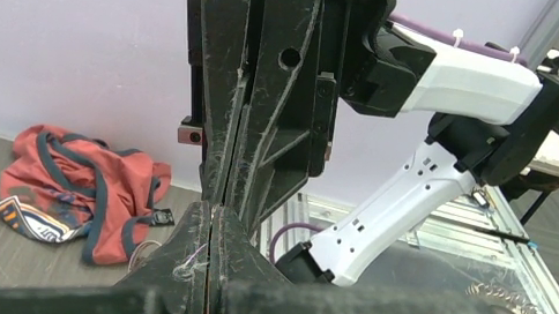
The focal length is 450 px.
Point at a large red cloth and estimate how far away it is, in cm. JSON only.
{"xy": [68, 188], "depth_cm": 69.3}
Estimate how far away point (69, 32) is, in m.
0.740
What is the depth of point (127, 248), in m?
0.647
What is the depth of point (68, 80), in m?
0.791
